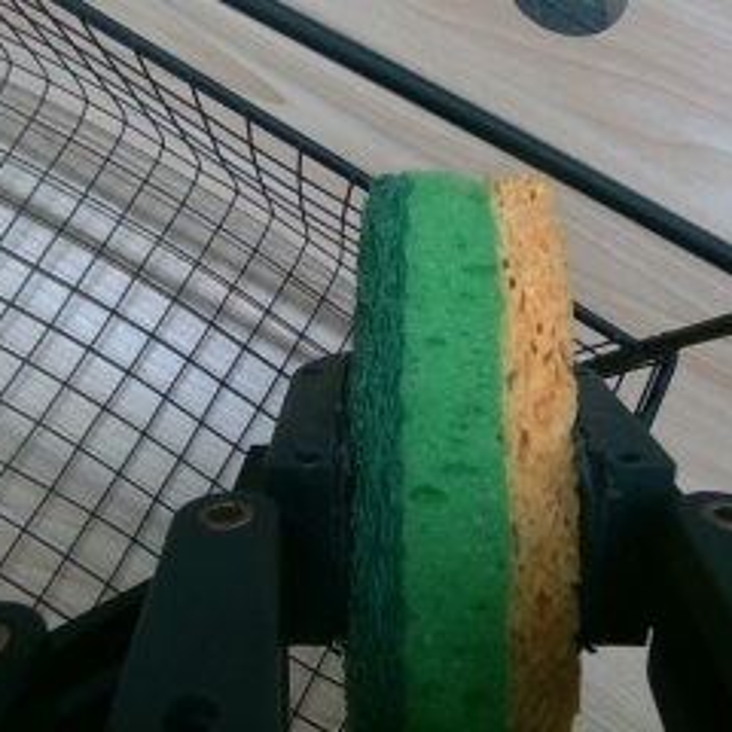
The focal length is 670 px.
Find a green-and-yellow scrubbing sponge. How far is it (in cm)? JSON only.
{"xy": [462, 391], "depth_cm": 7.4}
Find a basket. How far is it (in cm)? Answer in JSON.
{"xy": [44, 248], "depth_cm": 19.8}
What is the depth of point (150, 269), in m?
0.202
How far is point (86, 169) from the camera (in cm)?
20.5
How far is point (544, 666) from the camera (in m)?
0.071
